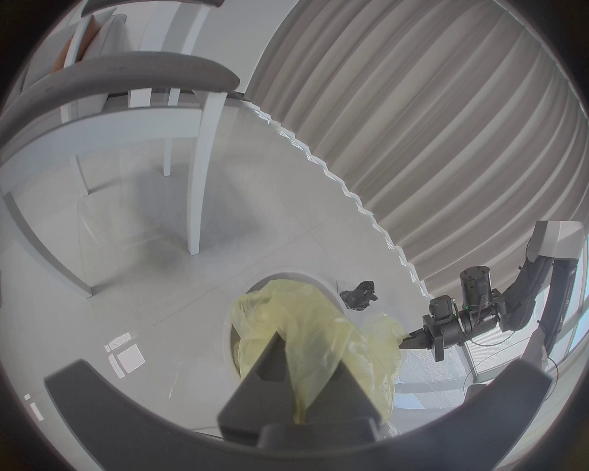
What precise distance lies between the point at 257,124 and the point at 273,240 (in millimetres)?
1244

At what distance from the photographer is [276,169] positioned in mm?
924

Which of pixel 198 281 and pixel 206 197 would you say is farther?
pixel 206 197

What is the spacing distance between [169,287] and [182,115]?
0.401 m

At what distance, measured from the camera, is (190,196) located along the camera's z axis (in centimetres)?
27.1

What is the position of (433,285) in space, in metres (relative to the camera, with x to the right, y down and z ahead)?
(1.162, 0.411, 1.033)

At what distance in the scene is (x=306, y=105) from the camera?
1.197 meters

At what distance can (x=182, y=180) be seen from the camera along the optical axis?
0.542 metres

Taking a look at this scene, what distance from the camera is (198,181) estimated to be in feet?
0.813

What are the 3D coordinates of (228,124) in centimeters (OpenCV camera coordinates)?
(-50.6, -84.5, 99.3)

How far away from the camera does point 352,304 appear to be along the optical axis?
1.738 feet

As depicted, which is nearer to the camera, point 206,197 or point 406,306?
point 206,197

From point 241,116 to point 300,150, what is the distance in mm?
651

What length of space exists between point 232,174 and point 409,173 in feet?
3.759

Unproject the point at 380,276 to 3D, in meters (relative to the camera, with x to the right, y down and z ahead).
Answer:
(0.504, 0.241, 0.855)

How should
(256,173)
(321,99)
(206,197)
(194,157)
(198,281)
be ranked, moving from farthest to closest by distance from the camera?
(321,99) → (256,173) → (206,197) → (198,281) → (194,157)

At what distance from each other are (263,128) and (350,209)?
3.415ft

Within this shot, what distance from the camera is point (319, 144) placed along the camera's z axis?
123.8 centimetres

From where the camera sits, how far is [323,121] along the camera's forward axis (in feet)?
3.906

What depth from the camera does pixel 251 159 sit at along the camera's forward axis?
0.860m

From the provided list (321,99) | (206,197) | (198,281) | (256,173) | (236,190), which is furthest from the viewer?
(321,99)

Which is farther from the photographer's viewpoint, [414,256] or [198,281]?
[414,256]

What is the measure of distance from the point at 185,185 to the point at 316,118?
1.228 meters
